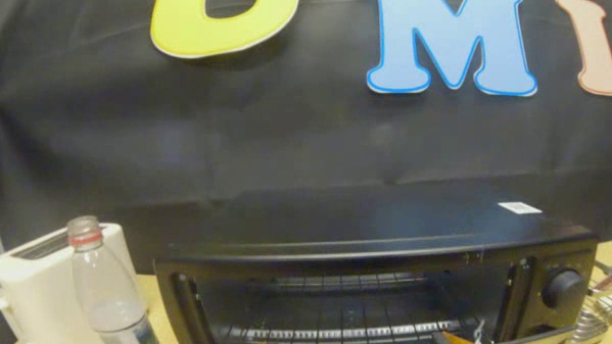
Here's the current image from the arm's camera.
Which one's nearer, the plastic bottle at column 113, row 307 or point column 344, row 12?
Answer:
The plastic bottle at column 113, row 307
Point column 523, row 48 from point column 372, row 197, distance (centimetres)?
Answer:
~52.9 cm
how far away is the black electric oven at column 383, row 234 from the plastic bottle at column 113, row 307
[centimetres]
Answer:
~24.4 cm
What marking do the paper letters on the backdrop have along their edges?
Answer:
They have a thin outline in a contrasting or darker shade running along their edges.
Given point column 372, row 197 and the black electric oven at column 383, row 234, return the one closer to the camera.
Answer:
The black electric oven at column 383, row 234
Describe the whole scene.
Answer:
A black toaster oven with wire racks inside sits on a light-coloured surface in front of a black backdrop. To its left are a clear bottle and a white appliance, and some metal wire items are at the right edge. Large colourful cut-out letters are fixed to the backdrop above.
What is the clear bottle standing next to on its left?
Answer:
a white toaster-like appliance
